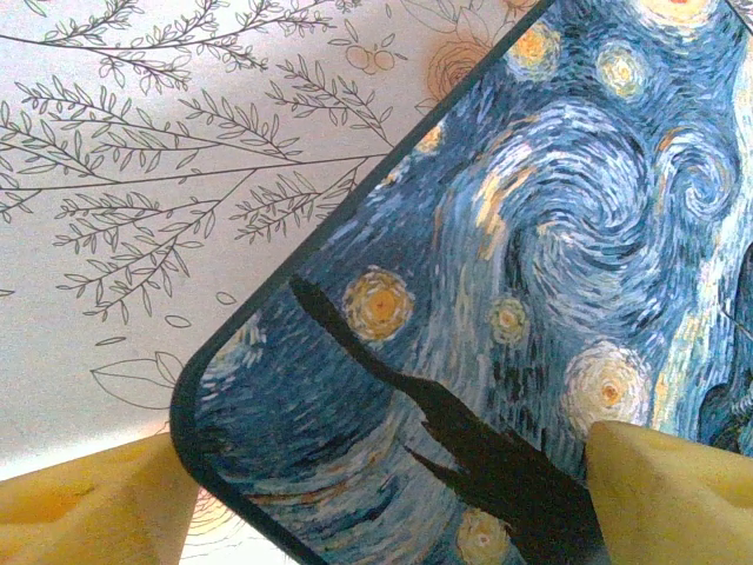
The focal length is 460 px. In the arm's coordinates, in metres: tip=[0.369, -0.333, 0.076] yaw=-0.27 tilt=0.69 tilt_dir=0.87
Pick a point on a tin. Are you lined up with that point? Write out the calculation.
Tin: pixel (530, 236)
Spot straight below the gripper: (389, 450)
Gap right in the picture: about 0.026 m
Gap up in the picture: about 0.044 m
Picture right, in the arm's axes = (cos(yaw), sin(yaw)) = (cos(-0.27), sin(-0.27)) = (0.964, -0.267)
Picture up, in the arm's axes = (-sin(yaw), cos(yaw)) = (0.267, 0.964)
Move = gap right * picture right + gap up * picture up = 0.026 * (0.964, -0.267) + 0.044 * (0.267, 0.964) = (0.037, 0.035) m
Goal = tip + move = (0.369, -0.333) + (0.037, 0.035) = (0.406, -0.298) m
Length of the move = sqrt(0.037^2 + 0.035^2) = 0.051 m
Lined up (within 0.02 m)? 0.051 >= 0.02, so no
